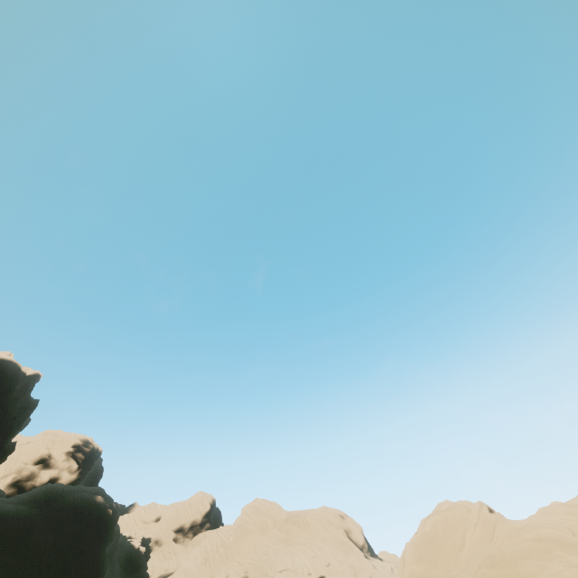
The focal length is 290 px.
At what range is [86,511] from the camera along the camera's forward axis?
108 ft

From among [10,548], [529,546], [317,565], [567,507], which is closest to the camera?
[529,546]

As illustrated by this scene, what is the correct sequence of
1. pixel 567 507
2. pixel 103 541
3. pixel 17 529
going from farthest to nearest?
pixel 103 541 > pixel 17 529 > pixel 567 507

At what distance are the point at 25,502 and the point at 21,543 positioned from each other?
28.8 feet

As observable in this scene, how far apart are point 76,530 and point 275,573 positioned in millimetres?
51468

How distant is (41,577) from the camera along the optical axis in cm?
2633

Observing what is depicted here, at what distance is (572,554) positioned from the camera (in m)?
13.1

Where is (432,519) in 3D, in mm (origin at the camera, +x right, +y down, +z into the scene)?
(10827, 17453, 21859)

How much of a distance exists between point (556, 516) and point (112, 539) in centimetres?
4424

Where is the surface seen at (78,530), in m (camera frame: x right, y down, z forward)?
(-22.52, 25.80, 30.86)

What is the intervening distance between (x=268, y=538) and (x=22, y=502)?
5934 cm

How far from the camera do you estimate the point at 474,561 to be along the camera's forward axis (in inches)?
607

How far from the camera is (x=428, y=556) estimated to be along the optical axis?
68.4 ft

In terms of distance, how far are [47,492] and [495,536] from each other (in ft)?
155

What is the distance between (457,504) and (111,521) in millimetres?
38448

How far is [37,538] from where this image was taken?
28641 millimetres

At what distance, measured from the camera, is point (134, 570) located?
45250mm

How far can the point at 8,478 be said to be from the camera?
79000 mm

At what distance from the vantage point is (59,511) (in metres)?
32.8

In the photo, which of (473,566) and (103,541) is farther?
(103,541)

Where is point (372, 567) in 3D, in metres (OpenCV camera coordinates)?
(16.92, 56.43, 58.53)

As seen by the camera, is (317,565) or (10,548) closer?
(10,548)
